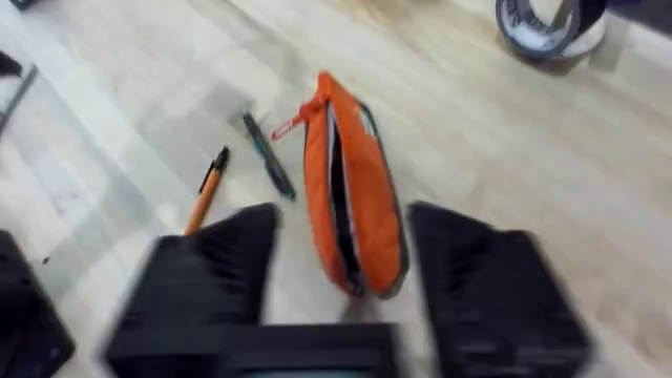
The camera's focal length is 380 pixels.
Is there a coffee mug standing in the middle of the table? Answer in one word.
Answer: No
Set the gripper width for the bag @ column 361, row 210: how wide is it, in centimeters?
Answer: 8.6
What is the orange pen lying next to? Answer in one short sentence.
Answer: The orange pen is lying next to a dark pen on the table.
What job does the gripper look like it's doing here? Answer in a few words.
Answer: Possibly putting pens in a pouch
